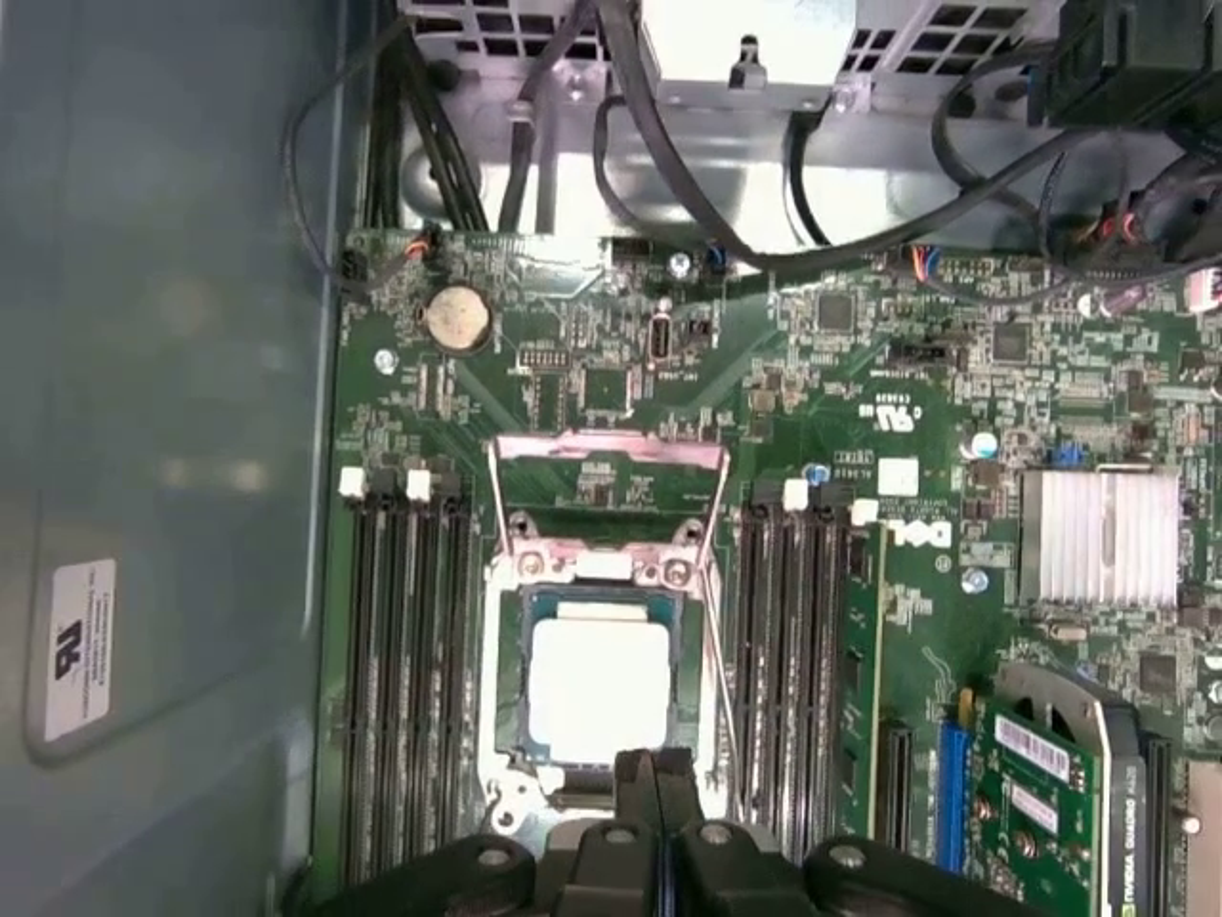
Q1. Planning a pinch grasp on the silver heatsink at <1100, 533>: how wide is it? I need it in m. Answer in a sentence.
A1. Side to side, the width of the silver heatsink at <1100, 533> is about 0.047 m.

